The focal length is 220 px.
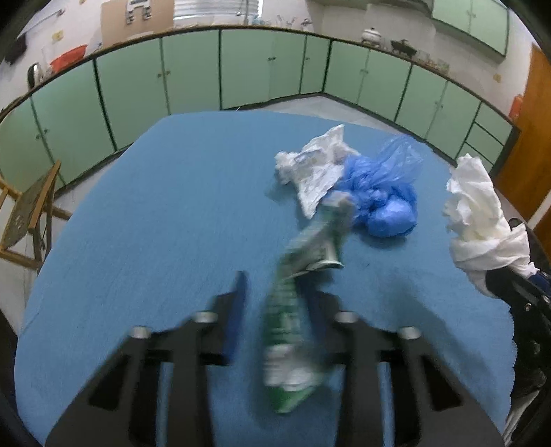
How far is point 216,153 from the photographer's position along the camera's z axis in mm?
259

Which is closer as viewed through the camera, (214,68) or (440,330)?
(440,330)

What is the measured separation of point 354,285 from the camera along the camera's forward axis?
0.504 feet

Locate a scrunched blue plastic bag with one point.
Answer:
[382, 195]

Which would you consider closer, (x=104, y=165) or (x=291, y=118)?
(x=291, y=118)

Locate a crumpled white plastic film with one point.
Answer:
(315, 168)

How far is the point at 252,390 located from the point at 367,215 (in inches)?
6.42

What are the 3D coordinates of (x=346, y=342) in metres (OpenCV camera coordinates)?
(0.025, 0.042, 0.065)

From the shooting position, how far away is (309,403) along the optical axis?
97mm

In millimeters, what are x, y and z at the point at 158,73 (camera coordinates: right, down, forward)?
(-749, -967, 969)

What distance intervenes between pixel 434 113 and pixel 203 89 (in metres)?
2.002

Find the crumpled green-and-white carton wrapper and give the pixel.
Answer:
(294, 311)

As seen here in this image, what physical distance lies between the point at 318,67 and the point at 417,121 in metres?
1.189

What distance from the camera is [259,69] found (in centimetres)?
145.8

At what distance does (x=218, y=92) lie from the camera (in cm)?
139.7

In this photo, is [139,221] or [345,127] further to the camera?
[345,127]

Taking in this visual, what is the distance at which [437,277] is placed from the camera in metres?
0.158

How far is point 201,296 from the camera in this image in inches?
5.55

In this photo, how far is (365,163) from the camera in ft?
0.592

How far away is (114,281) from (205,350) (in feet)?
0.442
